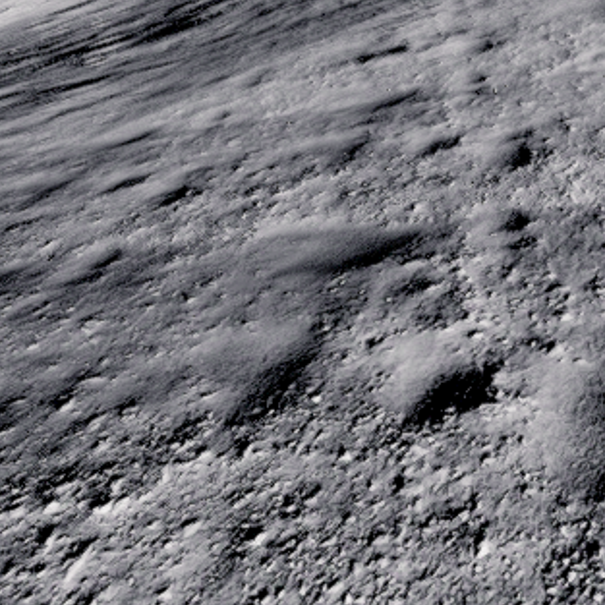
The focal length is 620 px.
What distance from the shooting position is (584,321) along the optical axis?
168 inches

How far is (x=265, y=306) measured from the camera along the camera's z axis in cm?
514

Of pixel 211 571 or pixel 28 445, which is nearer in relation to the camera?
pixel 211 571

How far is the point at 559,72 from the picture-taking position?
8188 millimetres

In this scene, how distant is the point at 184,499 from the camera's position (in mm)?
3672

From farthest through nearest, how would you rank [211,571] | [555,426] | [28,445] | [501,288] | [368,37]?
[368,37] > [501,288] > [28,445] > [555,426] > [211,571]

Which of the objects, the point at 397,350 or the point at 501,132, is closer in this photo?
the point at 397,350

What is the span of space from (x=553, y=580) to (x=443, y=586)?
0.49 meters

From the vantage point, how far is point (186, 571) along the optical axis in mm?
3328

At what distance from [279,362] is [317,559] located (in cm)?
149

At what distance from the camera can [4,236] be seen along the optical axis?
7.69 metres

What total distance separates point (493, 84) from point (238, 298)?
5503 mm

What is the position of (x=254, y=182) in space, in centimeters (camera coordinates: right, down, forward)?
(-56, -148, 745)

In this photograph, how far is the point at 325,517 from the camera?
3420 millimetres

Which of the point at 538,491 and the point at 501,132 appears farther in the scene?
the point at 501,132

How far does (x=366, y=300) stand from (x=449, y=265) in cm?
82

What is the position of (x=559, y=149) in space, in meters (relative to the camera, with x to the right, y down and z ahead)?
(2.88, -1.70, 6.44)

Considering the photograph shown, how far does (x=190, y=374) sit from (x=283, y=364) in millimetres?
646

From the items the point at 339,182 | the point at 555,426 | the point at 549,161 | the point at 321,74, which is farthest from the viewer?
the point at 321,74

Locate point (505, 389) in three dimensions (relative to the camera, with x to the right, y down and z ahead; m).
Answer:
(1.28, 0.52, 3.91)

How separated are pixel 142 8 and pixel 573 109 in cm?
1857

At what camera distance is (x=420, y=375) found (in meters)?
4.13

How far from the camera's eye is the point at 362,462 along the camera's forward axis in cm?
365
